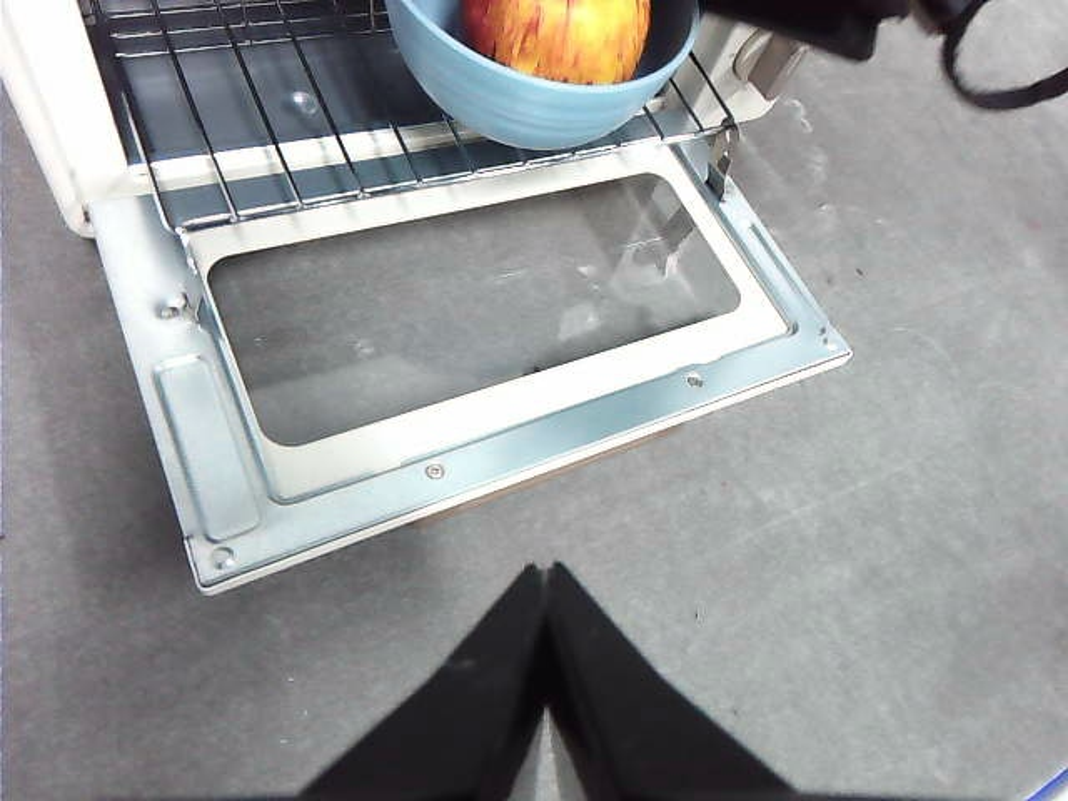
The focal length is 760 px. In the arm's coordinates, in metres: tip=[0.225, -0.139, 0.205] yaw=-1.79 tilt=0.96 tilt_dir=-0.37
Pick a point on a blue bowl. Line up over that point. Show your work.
Blue bowl: at (518, 109)
Spot straight below the gripper: (440, 761)
Error right in the image ≈ -0.001 m
Error up in the image ≈ 0.191 m
Image right, in the arm's axes = (cos(yaw), sin(yaw)) = (cos(-1.79), sin(-1.79)) = (-0.217, -0.976)
Image up, in the arm's axes = (-sin(yaw), cos(yaw)) = (0.976, -0.217)
Move = error right × image right + error up × image up = -0.001 × (-0.217, -0.976) + 0.191 × (0.976, -0.217) = (0.187, -0.040) m
New position = tip + move = (0.225, -0.139) + (0.187, -0.040) = (0.412, -0.179) m
Length of the move = √(0.187² + (-0.040)²) = 0.191 m
Lined up before moving (within 0.02 m)? 0.191 ≥ 0.02, so no
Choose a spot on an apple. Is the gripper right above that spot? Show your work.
Apple: at (558, 40)
Spot straight below the gripper: (440, 761)
Error right in the image ≈ 0.011 m
Error up in the image ≈ 0.217 m
Image right, in the arm's axes = (cos(yaw), sin(yaw)) = (cos(-1.79), sin(-1.79)) = (-0.217, -0.976)
Image up, in the arm's axes = (-sin(yaw), cos(yaw)) = (0.976, -0.217)
Move = error right × image right + error up × image up = 0.011 × (-0.217, -0.976) + 0.217 × (0.976, -0.217) = (0.209, -0.058) m
New position = tip + move = (0.225, -0.139) + (0.209, -0.058) = (0.434, -0.197) m
Length of the move = √(0.209² + (-0.058)²) = 0.217 m
Lined up (within 0.02 m)? 0.217 ≥ 0.02, so no
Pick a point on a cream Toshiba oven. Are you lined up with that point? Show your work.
Cream Toshiba oven: at (391, 316)
Spot straight below the gripper: (440, 761)
Error right in the image ≈ -0.040 m
Error up in the image ≈ 0.189 m
Image right, in the arm's axes = (cos(yaw), sin(yaw)) = (cos(-1.79), sin(-1.79)) = (-0.217, -0.976)
Image up, in the arm's axes = (-sin(yaw), cos(yaw)) = (0.976, -0.217)
Move = error right × image right + error up × image up = -0.040 × (-0.217, -0.976) + 0.189 × (0.976, -0.217) = (0.193, -0.002) m
New position = tip + move = (0.225, -0.139) + (0.193, -0.002) = (0.418, -0.141) m
Length of the move = √(0.193² + (-0.002)²) = 0.193 m
Lined up (within 0.02 m)? 0.193 ≥ 0.02, so no
